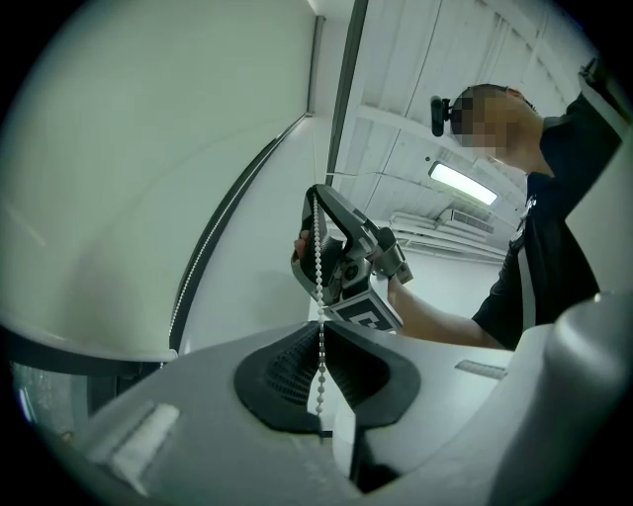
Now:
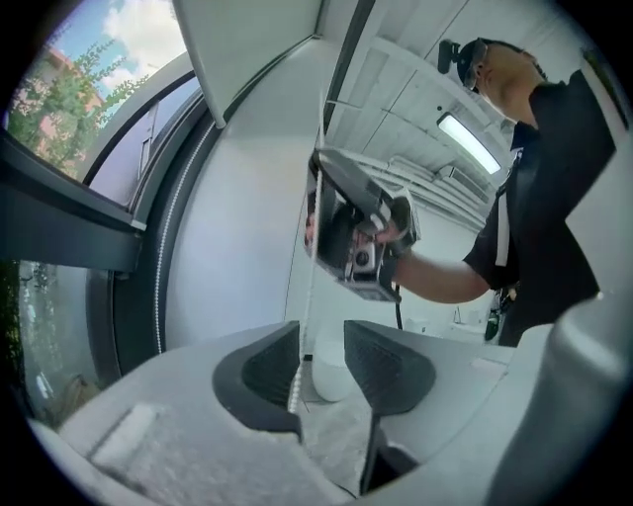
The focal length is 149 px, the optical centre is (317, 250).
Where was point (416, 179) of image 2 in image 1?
[419, 230]
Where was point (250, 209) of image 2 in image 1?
[252, 329]
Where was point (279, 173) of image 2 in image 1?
[281, 285]
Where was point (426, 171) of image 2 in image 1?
[427, 220]
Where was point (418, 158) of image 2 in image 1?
[417, 210]
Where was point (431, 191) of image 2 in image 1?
[436, 237]
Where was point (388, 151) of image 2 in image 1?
[387, 210]
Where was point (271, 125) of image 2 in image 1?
[270, 223]
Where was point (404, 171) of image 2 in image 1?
[406, 225]
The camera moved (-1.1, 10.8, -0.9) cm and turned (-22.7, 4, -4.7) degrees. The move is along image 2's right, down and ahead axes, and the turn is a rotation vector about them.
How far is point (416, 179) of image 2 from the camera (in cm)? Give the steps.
Same point in image 1: (419, 230)
Lens distortion: too large to triangulate
Depth by eye: about 172.4 cm
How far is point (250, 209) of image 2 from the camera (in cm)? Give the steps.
Same point in image 1: (252, 329)
Lens distortion: too large to triangulate
Depth by eye: about 26.1 cm
